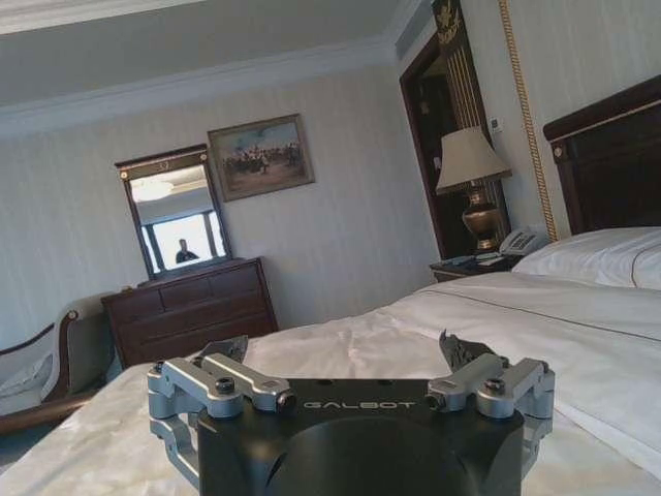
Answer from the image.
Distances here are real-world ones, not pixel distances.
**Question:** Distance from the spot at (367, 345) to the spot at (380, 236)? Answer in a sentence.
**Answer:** From the spot at (380, 236) to the spot at (367, 345) it is 8.4 feet.

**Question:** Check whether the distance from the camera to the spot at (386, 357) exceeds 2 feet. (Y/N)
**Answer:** Y

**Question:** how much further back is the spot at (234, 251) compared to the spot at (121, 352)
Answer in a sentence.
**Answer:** The extra depth of the spot at (234, 251) over the spot at (121, 352) is 1.9 feet.

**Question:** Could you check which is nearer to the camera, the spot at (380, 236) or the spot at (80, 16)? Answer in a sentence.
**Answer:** Of the spot at (380, 236) and the spot at (80, 16), the lower depth value goes to the spot at (80, 16).

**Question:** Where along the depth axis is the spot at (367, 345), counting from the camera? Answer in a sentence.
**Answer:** Along the camera's viewing axis, the spot at (367, 345) is 4.0 feet out.

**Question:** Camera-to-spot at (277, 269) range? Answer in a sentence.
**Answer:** The spot at (277, 269) has a depth from the camera of 11.7 feet.

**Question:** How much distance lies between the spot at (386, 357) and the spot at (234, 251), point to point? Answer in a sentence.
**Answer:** A straight line from the spot at (386, 357) to the spot at (234, 251) would be 8.7 feet long.

